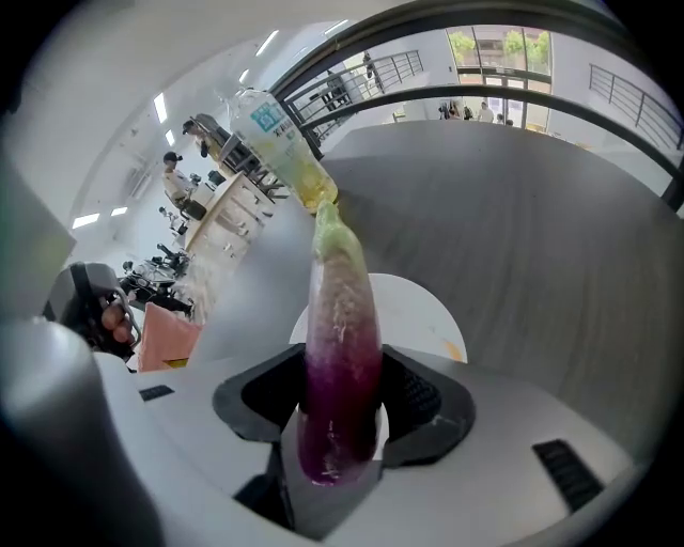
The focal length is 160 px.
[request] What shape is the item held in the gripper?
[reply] Long and rounded, tapering at one end
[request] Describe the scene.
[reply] A gripper holds a purple and pale vegetable-like object above a white plate on a grey table. A clear bottle with a label stands beyond it. In the background is a bright indoor space with people, railings and large windows.
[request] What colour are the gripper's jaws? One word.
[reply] Black
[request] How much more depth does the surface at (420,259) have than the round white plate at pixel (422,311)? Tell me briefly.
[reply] Something like 1.1 in.
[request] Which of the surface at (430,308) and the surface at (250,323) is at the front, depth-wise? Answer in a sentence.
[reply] The surface at (430,308) is closest.
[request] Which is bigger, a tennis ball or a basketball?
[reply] A basketball is bigger than a tennis ball.
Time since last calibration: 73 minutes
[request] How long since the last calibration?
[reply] The last calibration was 73 minutes ago.
